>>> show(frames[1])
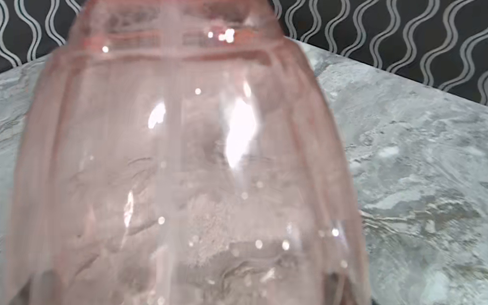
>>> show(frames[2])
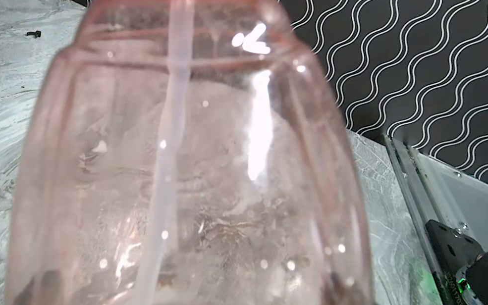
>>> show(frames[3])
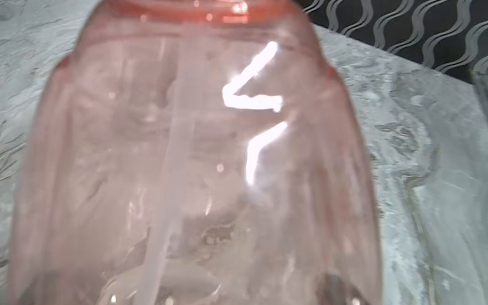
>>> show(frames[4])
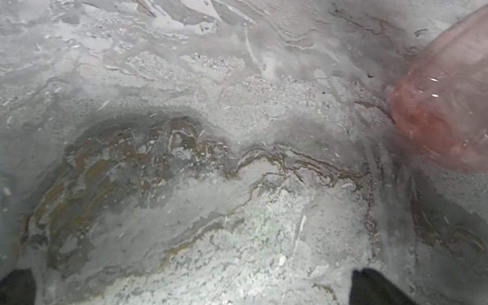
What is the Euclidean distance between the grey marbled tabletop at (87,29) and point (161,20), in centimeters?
4.7
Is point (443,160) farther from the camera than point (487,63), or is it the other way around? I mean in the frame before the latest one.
point (487,63)
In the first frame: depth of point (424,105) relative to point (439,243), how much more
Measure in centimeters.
16.9
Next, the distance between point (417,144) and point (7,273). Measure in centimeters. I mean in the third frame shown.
42.4
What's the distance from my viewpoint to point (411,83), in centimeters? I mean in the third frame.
50.8
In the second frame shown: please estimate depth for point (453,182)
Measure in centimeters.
64.4
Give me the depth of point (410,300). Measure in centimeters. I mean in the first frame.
29.3
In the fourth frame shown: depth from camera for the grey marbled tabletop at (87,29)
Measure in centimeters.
17.8
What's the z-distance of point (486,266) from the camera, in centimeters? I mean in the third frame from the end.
40.4
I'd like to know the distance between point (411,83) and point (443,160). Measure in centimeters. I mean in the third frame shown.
13.4
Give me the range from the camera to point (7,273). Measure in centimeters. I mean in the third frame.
20.9
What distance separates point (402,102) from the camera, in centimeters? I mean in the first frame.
50.4
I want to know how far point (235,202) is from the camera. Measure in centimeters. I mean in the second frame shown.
6.5
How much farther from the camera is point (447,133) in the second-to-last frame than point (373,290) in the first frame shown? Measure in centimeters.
16.5
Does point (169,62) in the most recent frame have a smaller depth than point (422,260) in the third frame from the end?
yes
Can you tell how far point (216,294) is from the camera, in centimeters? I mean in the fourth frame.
18.3
